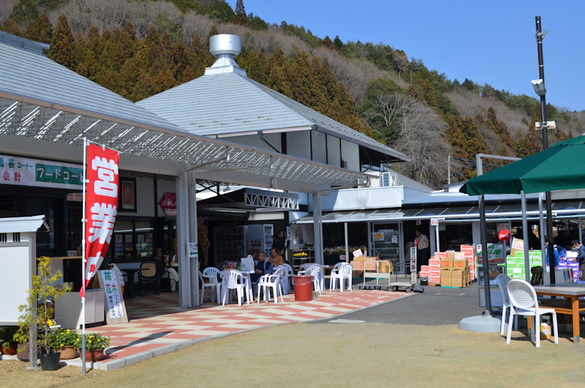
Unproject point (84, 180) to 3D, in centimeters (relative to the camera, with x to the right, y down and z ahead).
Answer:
(-220, -14, 655)

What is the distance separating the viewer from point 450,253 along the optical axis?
18.5 meters

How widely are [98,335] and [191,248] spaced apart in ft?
18.6

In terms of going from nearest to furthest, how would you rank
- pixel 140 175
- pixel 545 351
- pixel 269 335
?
pixel 545 351 → pixel 269 335 → pixel 140 175

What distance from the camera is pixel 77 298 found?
9.22 metres

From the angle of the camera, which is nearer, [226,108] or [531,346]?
[531,346]

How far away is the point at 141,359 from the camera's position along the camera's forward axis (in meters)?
7.12

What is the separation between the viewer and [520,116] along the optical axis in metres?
73.9

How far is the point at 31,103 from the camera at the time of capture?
744 cm

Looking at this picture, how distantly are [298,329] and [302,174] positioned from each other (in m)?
7.27

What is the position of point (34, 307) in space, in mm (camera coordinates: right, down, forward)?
(-2784, 1228, 6653)

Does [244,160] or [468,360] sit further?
[244,160]

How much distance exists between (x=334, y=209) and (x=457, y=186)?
4891 mm

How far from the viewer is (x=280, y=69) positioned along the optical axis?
172 ft

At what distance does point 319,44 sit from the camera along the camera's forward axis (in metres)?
69.6

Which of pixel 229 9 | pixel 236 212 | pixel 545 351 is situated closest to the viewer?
pixel 545 351

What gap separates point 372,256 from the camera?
23911 millimetres

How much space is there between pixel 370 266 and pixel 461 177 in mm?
37175

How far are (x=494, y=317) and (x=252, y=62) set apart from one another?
152 ft

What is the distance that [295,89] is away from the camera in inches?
2013

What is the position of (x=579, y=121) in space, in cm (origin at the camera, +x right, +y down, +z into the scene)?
(3352, -851, 7247)

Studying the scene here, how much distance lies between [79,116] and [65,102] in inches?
151

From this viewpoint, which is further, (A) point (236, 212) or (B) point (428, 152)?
(B) point (428, 152)
